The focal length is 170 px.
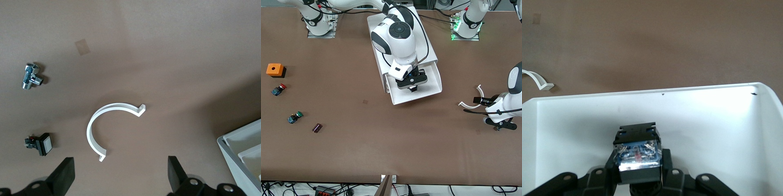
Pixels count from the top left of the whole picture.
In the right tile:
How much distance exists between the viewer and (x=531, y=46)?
1.496 ft

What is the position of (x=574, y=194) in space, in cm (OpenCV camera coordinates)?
(-4.8, 5.9, 10.4)

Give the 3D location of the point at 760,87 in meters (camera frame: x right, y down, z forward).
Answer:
(0.103, -0.010, 0.159)

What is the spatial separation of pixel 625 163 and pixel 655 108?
0.067 m

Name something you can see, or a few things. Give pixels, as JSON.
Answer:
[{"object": "clear relay", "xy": [637, 155]}]

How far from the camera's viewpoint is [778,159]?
0.143 m

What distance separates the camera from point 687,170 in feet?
0.569

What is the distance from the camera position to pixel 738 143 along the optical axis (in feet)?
0.554

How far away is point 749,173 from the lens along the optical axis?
16.6cm

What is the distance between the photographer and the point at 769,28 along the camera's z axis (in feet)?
1.163

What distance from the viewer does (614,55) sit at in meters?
0.413

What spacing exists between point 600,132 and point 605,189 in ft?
0.354

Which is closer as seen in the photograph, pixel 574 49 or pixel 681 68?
pixel 681 68

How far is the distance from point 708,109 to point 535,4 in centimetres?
54.0

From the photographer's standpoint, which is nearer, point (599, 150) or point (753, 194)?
point (753, 194)

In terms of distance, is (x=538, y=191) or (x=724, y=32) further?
(x=724, y=32)

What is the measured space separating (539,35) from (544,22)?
0.036 m

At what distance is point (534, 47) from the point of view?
1.489 ft
